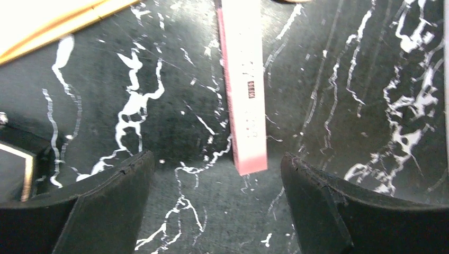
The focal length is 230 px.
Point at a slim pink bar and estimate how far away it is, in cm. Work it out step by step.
Location: (244, 90)
Edge pixels: (226, 88), (263, 86)
Span in the image = √((263 − 226)² + (88 − 86)²) = 37 px
Real span ≈ 2.3 cm
Depth = focal length × real span ÷ span in the image = 230 × 2.3 ÷ 37 = 14.3 cm
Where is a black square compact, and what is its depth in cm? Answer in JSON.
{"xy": [12, 161], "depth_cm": 12.9}
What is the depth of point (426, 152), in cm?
20.1
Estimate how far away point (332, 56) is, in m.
0.156
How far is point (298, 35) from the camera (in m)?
0.147
